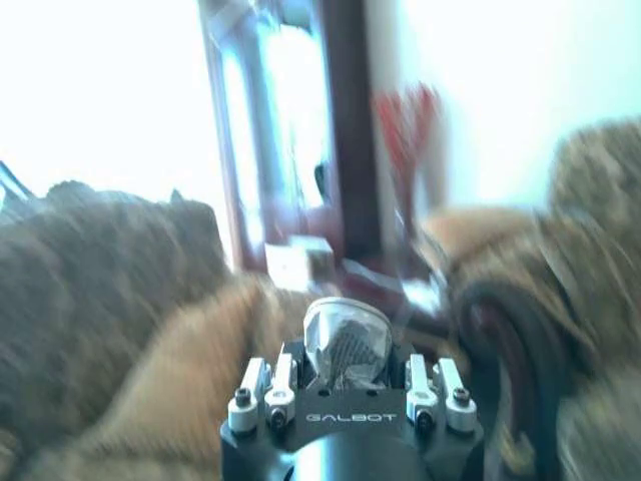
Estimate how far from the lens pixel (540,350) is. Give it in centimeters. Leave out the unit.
91.0
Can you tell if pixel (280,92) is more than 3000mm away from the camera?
Nope.
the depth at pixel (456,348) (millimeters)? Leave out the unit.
1125
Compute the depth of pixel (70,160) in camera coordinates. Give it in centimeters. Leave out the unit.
258.0
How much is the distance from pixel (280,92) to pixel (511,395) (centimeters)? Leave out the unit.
212.8
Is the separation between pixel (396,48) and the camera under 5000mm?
Yep.
